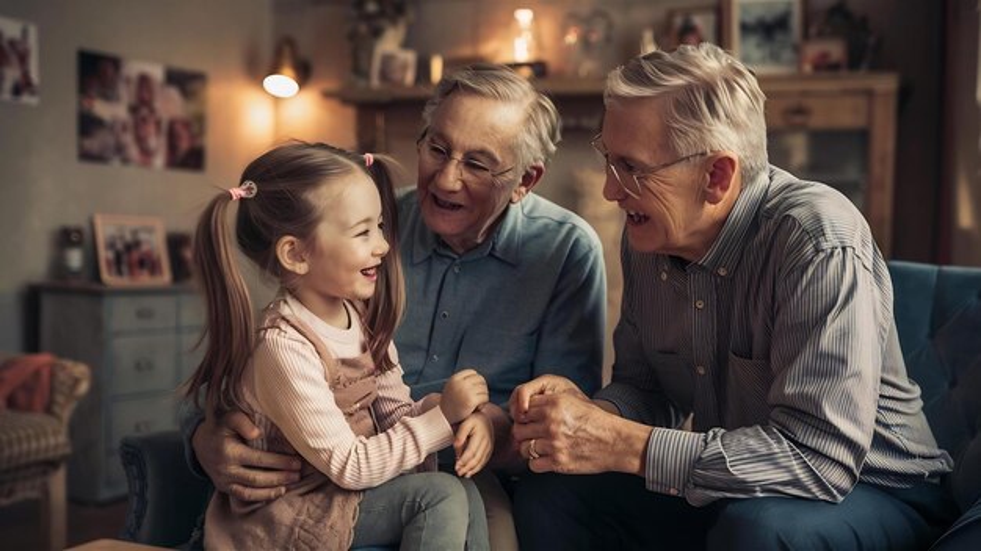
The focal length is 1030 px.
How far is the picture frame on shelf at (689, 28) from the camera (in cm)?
488.7
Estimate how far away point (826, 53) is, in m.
4.680
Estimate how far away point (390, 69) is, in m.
5.316
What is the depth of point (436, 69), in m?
5.324
